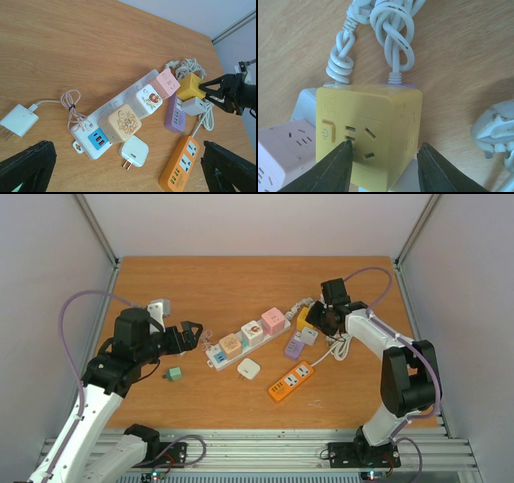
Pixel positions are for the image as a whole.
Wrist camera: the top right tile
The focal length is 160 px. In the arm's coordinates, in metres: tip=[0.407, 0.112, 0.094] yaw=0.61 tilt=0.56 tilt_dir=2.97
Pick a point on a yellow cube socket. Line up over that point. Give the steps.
Yellow cube socket: pixel (374, 128)
Going straight down, the gripper lands at: (386, 150)
Error right in the picture ≈ -0.002 m
Error up in the picture ≈ 0.016 m
Picture right, in the arm's axes = (cos(yaw), sin(yaw)) = (cos(0.61), sin(0.61)) = (0.820, 0.573)
Picture up, in the arm's axes = (-sin(yaw), cos(yaw)) = (-0.573, 0.820)
Move = error right × picture right + error up × picture up = -0.002 × (0.820, 0.573) + 0.016 × (-0.573, 0.820) = (-0.011, 0.012) m
Target = tip + move = (0.407, 0.112) + (-0.011, 0.012) = (0.396, 0.124) m
Length of the move = √((-0.011)² + 0.012²) = 0.016 m
Lined up before the move (within 0.02 m)? 0.016 < 0.02, so yes
